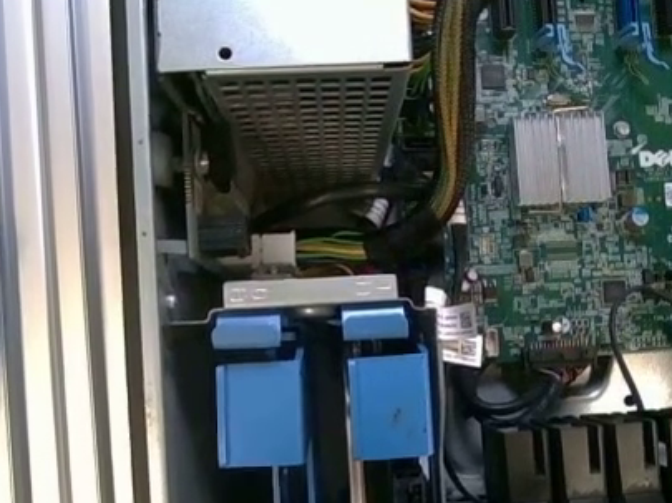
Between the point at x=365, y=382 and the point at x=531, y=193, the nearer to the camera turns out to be the point at x=365, y=382.
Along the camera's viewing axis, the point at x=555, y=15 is 30.7 cm out.
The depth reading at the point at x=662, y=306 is 29.9 cm.
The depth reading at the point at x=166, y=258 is 16.3 cm.
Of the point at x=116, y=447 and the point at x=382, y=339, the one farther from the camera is the point at x=116, y=447.
